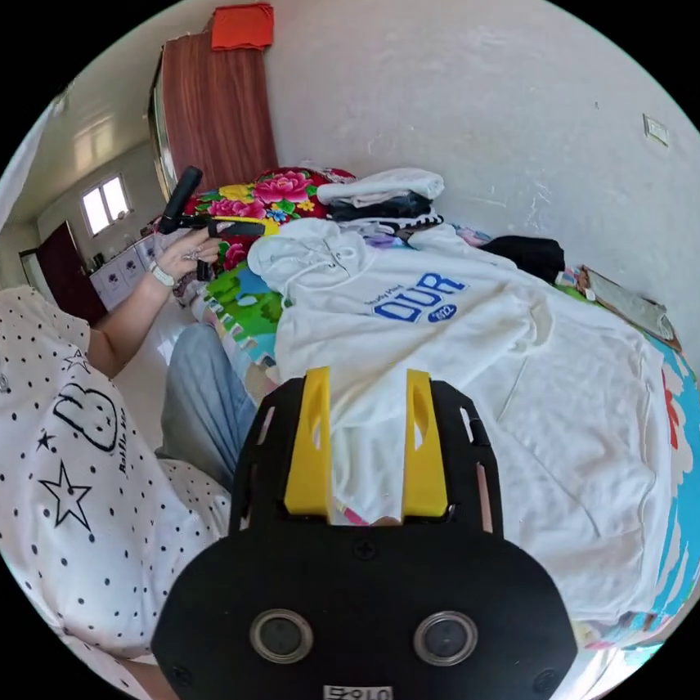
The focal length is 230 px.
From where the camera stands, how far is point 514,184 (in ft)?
2.025

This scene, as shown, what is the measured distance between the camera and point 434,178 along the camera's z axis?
0.639 metres

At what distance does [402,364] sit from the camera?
297 mm

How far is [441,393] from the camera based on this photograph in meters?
0.092

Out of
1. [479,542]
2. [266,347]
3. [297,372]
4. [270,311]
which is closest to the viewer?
[479,542]

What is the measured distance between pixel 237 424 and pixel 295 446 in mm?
553

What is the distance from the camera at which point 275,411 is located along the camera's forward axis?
0.087 m

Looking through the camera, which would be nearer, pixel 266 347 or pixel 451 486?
pixel 451 486

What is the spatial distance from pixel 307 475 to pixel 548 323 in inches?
18.60

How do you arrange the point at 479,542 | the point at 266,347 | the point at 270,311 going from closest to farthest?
1. the point at 479,542
2. the point at 266,347
3. the point at 270,311

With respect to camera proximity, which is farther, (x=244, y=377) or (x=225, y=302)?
(x=225, y=302)

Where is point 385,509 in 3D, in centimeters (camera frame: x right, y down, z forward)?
(3.2, 14.9, 18.4)

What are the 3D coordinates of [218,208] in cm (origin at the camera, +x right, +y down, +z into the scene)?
(-54.2, -58.5, 77.8)

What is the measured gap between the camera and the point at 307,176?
3.086 feet

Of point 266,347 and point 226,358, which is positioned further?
point 226,358

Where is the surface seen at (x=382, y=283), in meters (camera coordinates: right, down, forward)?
(0.070, -0.148, 0.499)

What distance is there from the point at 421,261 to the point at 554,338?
0.348 meters

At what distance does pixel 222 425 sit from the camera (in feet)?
1.566

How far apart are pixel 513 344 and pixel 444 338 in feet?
0.363

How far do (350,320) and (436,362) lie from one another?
0.159 m

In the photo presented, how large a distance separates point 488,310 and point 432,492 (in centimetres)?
39.8

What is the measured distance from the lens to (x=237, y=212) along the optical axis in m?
0.789

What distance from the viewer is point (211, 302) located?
1.947 ft
